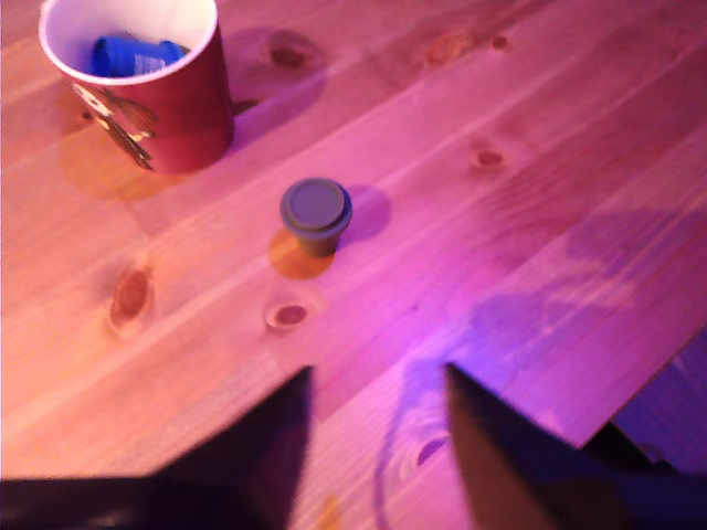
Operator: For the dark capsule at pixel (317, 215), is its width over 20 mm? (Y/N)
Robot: Y
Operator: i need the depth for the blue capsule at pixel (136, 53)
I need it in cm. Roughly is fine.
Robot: Estimated at 26 cm.
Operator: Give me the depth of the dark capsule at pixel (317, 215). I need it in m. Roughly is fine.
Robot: Roughly 0.24 m.
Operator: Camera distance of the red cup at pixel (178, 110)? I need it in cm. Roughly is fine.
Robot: It's 25 cm away.
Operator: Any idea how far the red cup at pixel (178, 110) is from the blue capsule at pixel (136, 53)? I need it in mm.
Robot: I get 48 mm.
